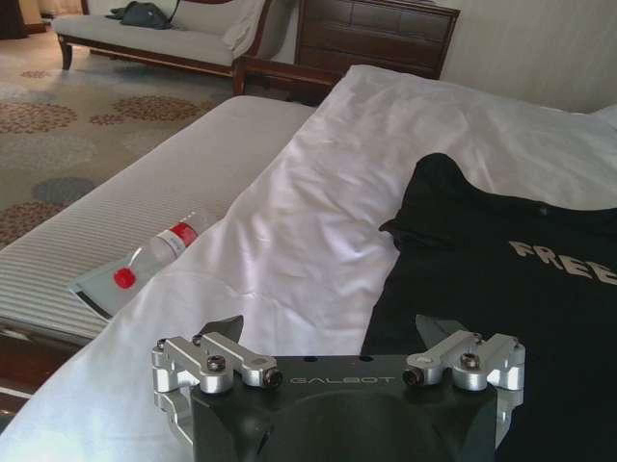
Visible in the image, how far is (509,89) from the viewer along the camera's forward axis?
10.522ft

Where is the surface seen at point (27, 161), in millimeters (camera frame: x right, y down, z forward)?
(-1363, -361, 1812)

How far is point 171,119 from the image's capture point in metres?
2.52

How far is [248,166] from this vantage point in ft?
3.57

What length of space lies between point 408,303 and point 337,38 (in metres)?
2.90

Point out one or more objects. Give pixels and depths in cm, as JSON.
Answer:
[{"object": "shirt", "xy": [501, 290], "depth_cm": 44.3}]

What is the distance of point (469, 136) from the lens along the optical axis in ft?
3.18

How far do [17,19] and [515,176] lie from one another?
474.1cm

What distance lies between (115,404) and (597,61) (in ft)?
12.90

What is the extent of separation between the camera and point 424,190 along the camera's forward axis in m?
0.61

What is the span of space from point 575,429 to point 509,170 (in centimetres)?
62.4

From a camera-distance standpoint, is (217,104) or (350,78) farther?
(217,104)

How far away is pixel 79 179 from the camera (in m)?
1.75

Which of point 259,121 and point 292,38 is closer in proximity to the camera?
point 259,121

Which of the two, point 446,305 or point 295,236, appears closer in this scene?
point 446,305

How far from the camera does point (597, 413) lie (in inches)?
13.02

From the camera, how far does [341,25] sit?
2.81m

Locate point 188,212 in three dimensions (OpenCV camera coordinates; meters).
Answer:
(-0.274, -0.054, 0.855)
